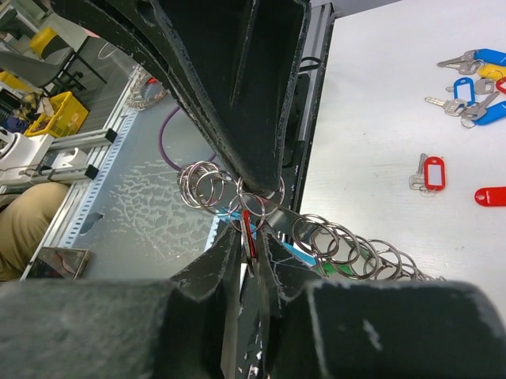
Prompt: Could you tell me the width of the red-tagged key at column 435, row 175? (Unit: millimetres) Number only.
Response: 23

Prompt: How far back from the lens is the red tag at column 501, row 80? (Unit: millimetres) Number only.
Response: 391

